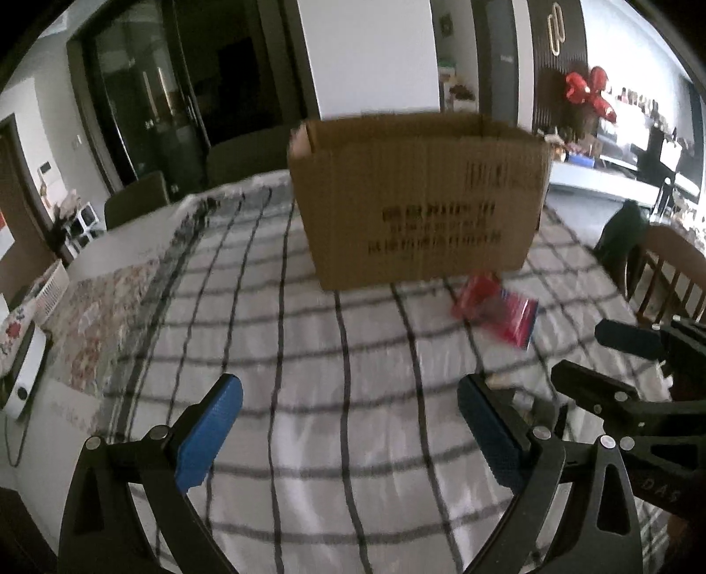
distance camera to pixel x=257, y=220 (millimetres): 435
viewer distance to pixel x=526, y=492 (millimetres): 42
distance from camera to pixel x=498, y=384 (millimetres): 181
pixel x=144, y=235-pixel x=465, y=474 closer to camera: pixel x=465, y=474
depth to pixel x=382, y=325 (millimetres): 249
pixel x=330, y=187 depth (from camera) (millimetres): 194
